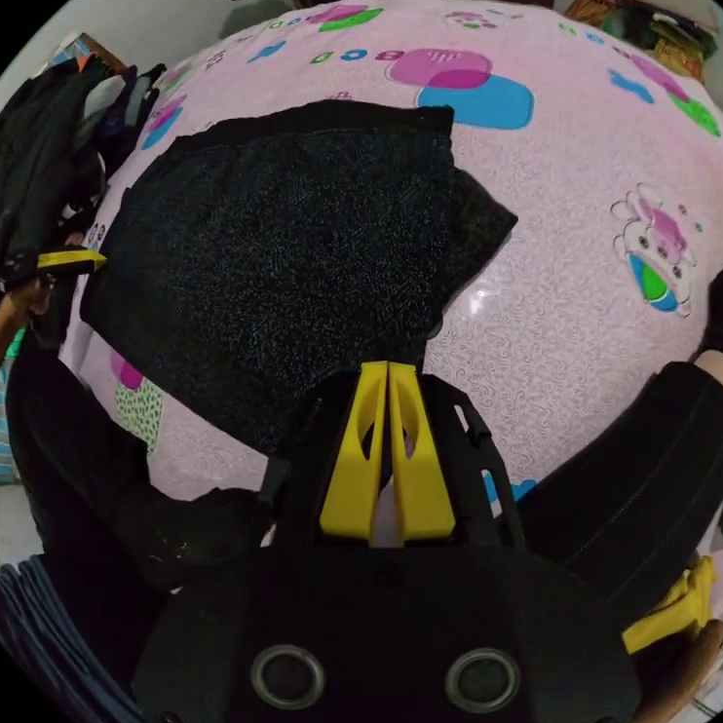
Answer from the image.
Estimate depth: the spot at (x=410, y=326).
8.7 inches
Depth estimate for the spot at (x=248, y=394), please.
9.8 inches
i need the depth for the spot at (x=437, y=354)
9.2 inches
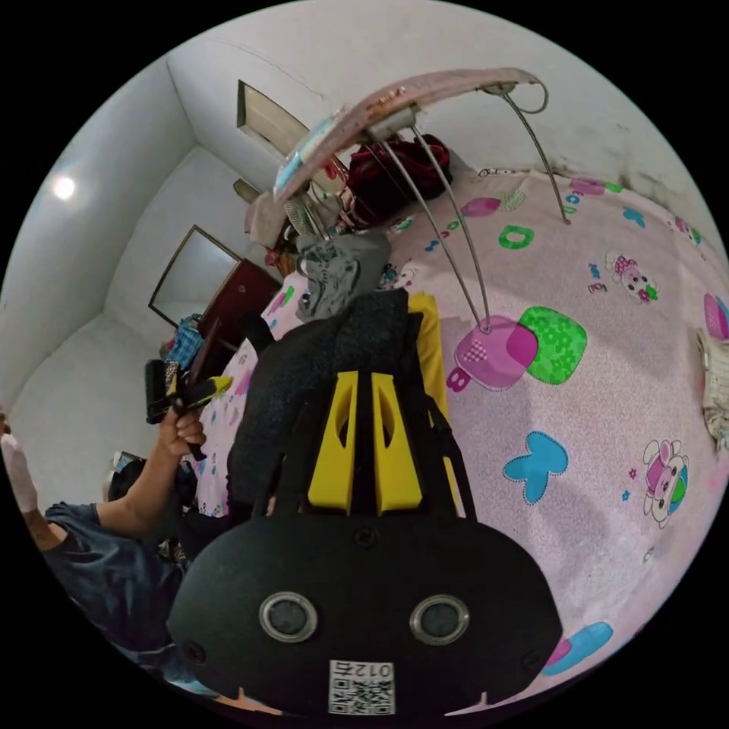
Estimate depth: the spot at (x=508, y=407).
10.9 inches
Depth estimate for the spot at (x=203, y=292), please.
130.2 inches
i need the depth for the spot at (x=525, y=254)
13.5 inches
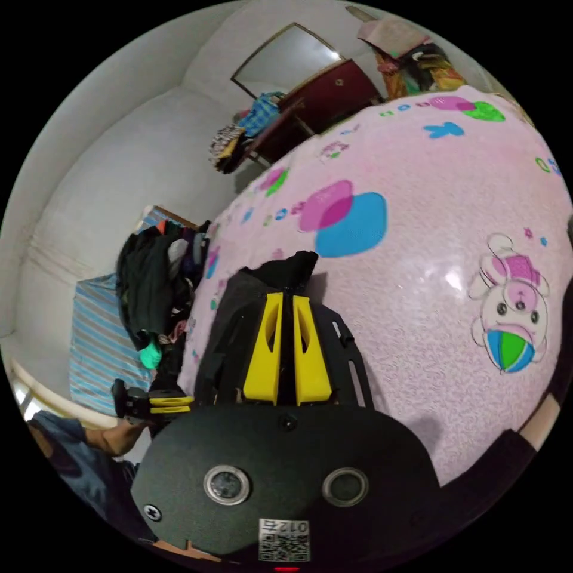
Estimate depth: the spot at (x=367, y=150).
12.1 inches
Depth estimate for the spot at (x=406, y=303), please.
7.0 inches
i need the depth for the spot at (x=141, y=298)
31.8 inches
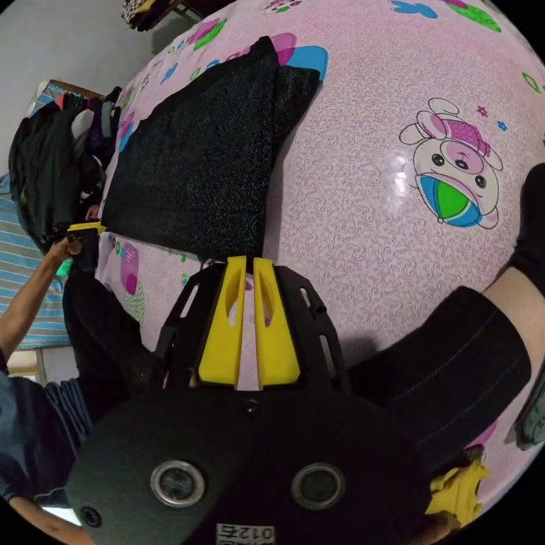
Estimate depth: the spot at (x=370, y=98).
7.1 inches
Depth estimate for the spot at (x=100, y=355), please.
16.6 inches
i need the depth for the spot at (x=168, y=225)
12.7 inches
